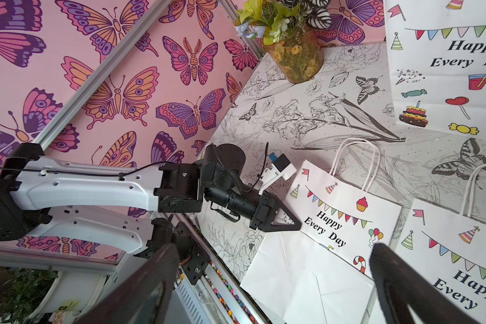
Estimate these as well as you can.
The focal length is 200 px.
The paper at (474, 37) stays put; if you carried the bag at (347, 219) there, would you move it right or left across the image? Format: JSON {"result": "right"}
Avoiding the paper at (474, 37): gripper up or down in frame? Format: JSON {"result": "down"}
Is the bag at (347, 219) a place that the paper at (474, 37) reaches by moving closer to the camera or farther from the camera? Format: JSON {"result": "farther"}
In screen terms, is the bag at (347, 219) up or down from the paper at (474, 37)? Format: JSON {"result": "down"}
